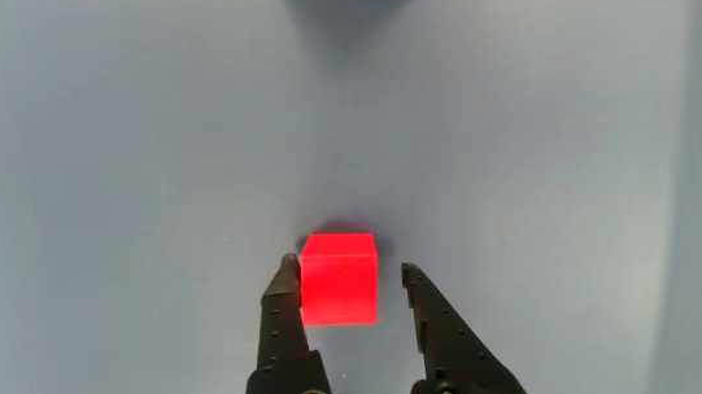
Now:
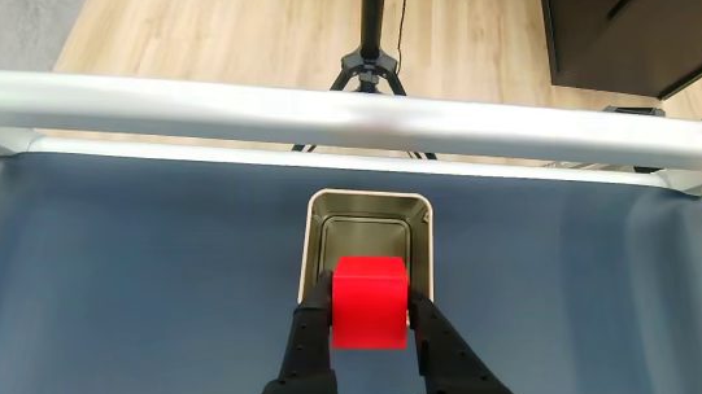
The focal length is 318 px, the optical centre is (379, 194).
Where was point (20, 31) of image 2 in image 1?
out of view
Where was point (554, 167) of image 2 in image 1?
out of view
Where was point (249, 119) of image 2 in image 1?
out of view
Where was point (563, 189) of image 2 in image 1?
out of view
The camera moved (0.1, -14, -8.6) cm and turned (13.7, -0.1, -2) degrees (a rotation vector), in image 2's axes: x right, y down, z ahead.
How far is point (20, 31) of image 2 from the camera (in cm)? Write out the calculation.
Same point in image 1: out of view, so can't triangulate
Estimated depth: about 80.9 cm
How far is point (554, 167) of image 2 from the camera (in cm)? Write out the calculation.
Same point in image 1: out of view, so can't triangulate
Estimated depth: about 30.3 cm
